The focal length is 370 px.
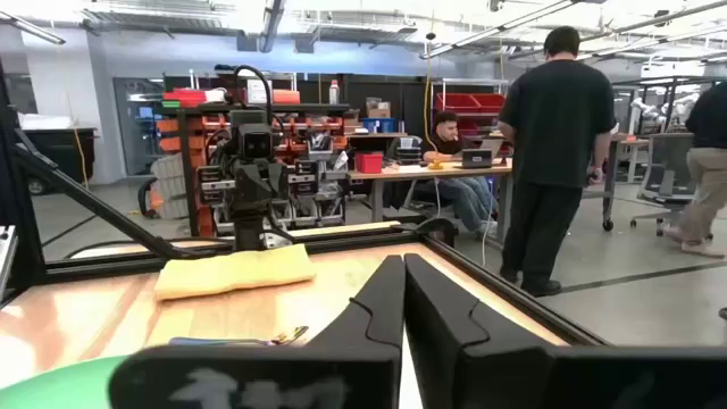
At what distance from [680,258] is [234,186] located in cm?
375.6

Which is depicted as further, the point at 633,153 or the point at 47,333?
the point at 633,153

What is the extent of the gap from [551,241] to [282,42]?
15.337 ft

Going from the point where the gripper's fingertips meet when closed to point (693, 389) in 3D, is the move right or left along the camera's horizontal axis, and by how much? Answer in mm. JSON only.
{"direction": "right", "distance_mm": 21}

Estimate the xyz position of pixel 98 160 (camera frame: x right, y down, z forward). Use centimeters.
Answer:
(-359.4, -61.7, 490.6)

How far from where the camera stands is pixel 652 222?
404.6 centimetres

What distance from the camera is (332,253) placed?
754 millimetres

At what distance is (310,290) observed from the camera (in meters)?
0.595

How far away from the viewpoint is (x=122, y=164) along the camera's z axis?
5.158 meters

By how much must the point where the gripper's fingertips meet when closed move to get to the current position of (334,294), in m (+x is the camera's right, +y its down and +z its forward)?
(-0.059, 0.120, 0.467)

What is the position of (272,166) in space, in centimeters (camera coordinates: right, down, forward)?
(-13.9, -6.0, 55.0)

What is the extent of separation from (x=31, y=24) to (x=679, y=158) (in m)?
7.053

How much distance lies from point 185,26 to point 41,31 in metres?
1.549

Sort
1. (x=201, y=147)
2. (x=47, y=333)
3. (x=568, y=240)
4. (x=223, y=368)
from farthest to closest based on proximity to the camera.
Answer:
(x=568, y=240) > (x=201, y=147) > (x=47, y=333) > (x=223, y=368)

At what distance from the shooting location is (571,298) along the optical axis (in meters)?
2.371

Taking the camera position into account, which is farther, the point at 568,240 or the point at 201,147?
the point at 568,240

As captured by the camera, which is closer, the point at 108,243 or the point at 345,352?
the point at 345,352

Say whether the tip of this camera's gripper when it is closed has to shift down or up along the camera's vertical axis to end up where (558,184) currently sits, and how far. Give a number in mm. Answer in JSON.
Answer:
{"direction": "up", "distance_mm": 133}

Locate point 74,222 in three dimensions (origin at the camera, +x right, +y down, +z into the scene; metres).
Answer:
(-2.930, 0.156, 3.670)

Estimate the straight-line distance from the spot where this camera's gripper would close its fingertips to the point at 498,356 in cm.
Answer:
6.3

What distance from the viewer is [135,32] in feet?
16.223

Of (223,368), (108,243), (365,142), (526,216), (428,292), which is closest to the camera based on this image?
(223,368)

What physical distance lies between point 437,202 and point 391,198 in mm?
510

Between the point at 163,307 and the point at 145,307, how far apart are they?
2.6cm

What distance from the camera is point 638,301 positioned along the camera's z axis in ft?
7.582

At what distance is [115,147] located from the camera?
16.650ft

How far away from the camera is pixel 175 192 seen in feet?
8.592
